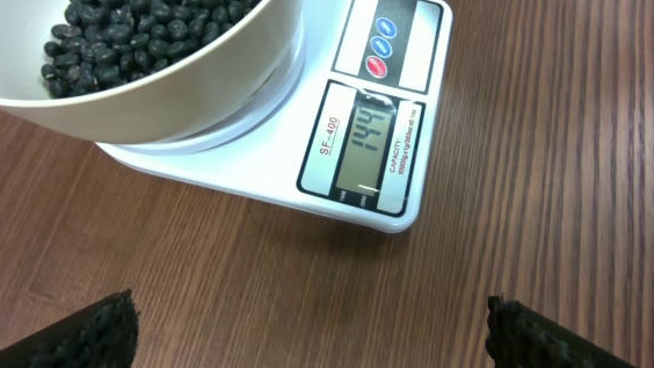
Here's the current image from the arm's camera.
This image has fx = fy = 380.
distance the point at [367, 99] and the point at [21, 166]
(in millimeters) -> My estimate is 221 millimeters.
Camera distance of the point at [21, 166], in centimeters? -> Looks like 23.5 centimeters.
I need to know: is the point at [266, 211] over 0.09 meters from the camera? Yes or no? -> yes
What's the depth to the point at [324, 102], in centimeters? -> The depth is 20.6 centimeters.
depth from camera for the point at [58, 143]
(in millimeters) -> It's 239 millimeters away.
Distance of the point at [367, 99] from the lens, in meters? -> That's 0.208 meters.
